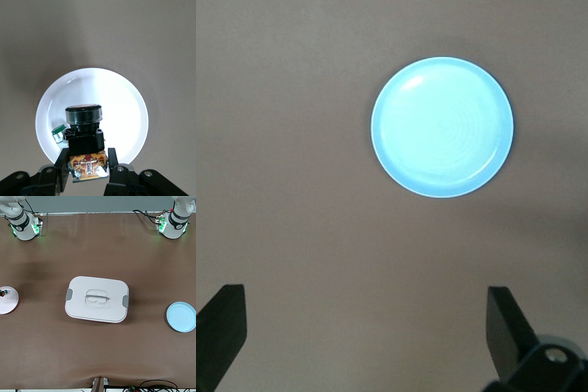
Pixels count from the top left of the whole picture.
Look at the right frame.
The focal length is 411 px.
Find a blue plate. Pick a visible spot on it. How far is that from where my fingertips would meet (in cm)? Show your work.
Where the fingertips would meet: at (365, 309), depth: about 16.4 cm
Blue plate: at (441, 127), depth: about 54.8 cm
Ahead = object depth - fingertip depth = 54.8 - 16.4 = 38.4 cm
Right of the fingertips: about 7.7 cm
Down from the fingertips: about -9.9 cm
Distance = sqrt(ahead^2 + right^2 + down^2) = sqrt(38.4^2 + 7.7^2 + (-9.9)^2) = 40.4 cm
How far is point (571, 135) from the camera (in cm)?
53.4
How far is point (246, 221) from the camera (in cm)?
61.7
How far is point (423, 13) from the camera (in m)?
0.54
